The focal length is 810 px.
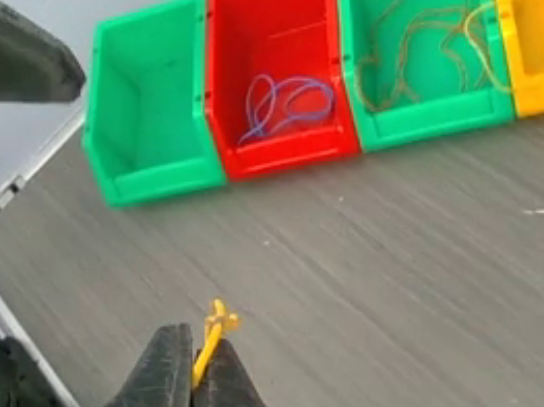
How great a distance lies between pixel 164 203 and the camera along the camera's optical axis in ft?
2.498

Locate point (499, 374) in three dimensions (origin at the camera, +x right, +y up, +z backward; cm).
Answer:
(16.1, -12.2, -58.2)

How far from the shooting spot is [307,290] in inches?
26.22

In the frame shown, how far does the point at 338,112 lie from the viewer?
68.3cm

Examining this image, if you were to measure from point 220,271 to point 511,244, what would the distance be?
9.49 inches

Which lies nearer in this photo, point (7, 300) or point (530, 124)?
point (530, 124)

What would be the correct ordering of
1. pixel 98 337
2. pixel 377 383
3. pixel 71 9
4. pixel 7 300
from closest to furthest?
pixel 377 383
pixel 98 337
pixel 7 300
pixel 71 9

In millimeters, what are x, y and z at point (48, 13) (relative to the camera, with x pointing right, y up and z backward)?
(-233, 197, -837)

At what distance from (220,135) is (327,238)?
12.6 centimetres

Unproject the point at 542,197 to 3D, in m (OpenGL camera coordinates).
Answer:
(0.204, 0.004, -0.631)

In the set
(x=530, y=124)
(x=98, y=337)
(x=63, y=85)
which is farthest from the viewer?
(x=98, y=337)

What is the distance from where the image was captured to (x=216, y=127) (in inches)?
27.04

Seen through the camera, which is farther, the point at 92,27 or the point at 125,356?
the point at 92,27

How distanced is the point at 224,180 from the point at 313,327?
0.154 m

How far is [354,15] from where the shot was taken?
69.5cm

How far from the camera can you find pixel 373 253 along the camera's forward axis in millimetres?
661

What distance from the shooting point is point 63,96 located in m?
0.206

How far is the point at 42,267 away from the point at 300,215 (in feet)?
0.880

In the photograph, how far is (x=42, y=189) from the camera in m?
0.829

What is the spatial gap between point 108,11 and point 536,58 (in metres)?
0.450

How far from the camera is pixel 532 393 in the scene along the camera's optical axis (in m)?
0.569

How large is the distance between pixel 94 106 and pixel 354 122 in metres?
0.243
